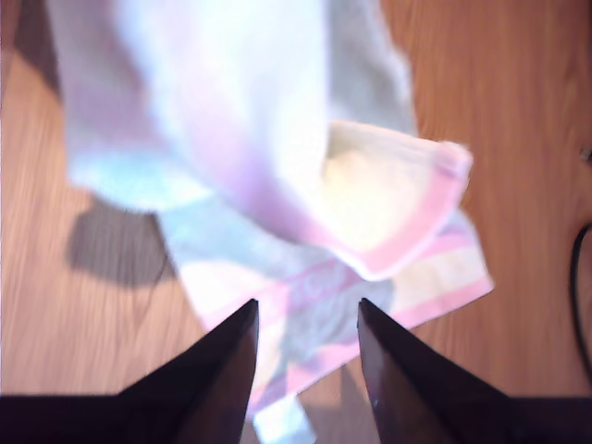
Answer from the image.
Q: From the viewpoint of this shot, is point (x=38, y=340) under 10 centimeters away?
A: nope
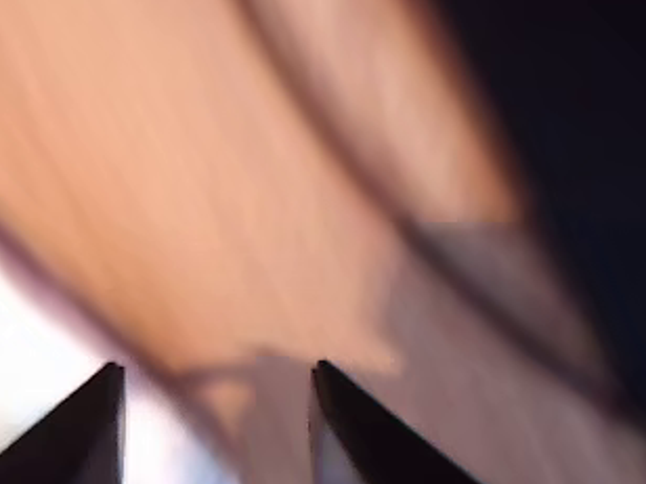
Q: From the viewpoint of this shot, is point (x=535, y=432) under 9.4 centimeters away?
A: nope
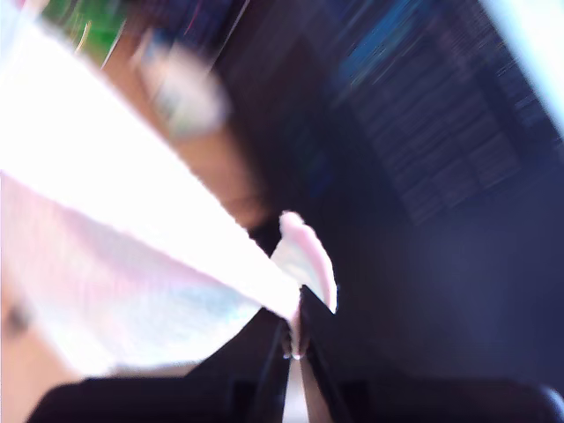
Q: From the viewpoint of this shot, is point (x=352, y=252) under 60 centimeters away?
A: yep
